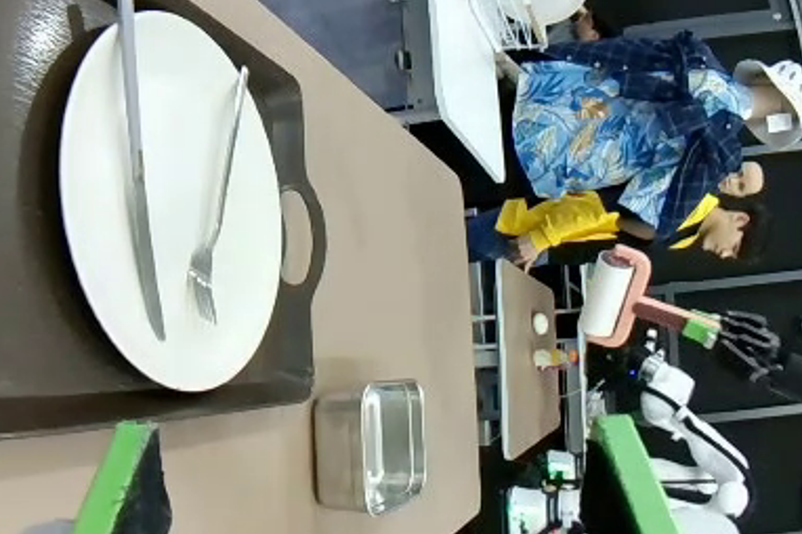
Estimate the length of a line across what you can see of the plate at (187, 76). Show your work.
Actual size ≈ 24.7 cm
Edges: (156, 14), (184, 389)
Apparent size = √((184 − 156)² + (389 − 14)²) = 376 px
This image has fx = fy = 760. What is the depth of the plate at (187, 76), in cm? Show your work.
Depth = focal length × actual size / apparent size = 760 × 24.7 / 376 = 49.9 cm
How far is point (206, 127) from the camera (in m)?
0.544
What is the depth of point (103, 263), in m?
0.425
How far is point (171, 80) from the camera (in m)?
0.507
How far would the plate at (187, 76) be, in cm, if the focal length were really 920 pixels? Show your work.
Depth = focal length × actual size / apparent size = 920 × 24.7 / 376 = 60.4 cm
